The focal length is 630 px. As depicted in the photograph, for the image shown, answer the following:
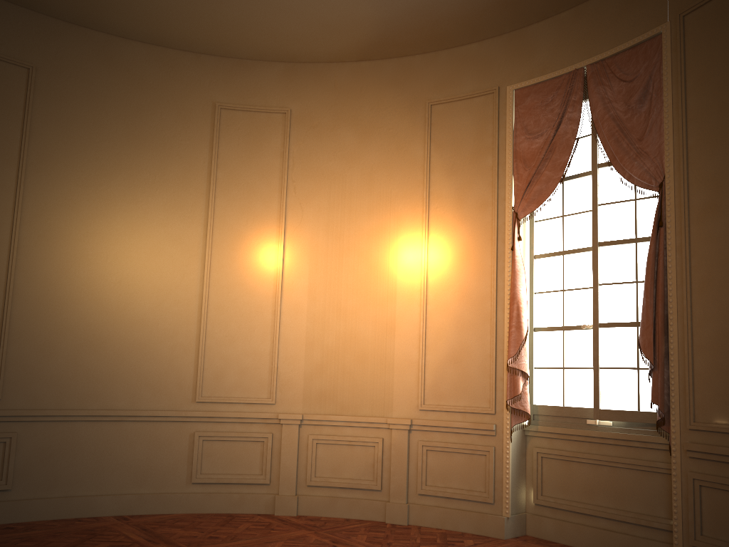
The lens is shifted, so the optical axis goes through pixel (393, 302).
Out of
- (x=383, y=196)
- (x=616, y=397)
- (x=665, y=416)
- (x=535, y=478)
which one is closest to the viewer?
(x=665, y=416)

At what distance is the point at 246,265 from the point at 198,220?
61cm

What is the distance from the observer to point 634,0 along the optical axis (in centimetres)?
469

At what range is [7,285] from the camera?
202 inches

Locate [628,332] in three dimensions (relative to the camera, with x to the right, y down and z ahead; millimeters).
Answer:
(1723, 222, 4622)

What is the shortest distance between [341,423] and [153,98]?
3.46m

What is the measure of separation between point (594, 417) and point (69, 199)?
4.69 metres

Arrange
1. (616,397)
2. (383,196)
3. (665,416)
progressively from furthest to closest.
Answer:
1. (383,196)
2. (616,397)
3. (665,416)

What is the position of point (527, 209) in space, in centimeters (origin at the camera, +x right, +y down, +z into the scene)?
(111, -77, 522)

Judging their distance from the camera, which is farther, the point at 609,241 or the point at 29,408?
the point at 29,408

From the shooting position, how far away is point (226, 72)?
6082mm

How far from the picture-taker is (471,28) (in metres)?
5.48

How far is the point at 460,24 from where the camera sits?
5.42m

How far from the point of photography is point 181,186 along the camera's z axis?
19.2 feet

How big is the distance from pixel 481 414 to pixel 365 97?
10.4 feet

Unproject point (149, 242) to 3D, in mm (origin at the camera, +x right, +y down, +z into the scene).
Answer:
(-2209, -545, 5720)

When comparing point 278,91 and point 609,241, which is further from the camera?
point 278,91

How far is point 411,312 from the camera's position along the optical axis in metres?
5.64

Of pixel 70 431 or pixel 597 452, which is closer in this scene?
pixel 597 452

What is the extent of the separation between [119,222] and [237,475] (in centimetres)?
249

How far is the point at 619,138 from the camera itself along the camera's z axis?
184 inches

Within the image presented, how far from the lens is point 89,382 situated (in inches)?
213

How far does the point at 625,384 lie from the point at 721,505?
106cm
